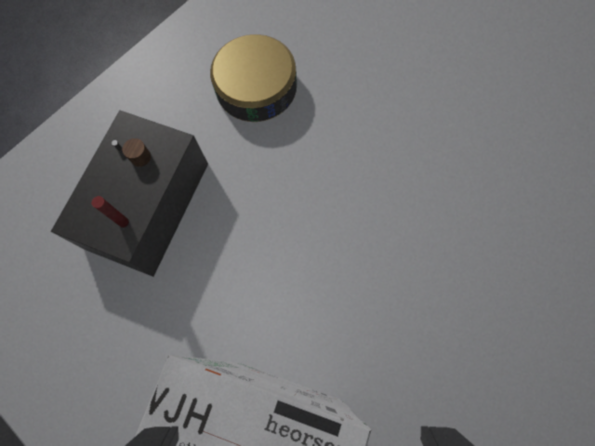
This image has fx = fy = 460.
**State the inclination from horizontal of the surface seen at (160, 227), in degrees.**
90

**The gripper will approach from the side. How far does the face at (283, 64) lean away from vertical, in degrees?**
90

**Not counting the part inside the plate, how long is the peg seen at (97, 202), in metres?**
0.048

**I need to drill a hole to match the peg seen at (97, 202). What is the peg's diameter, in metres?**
0.009

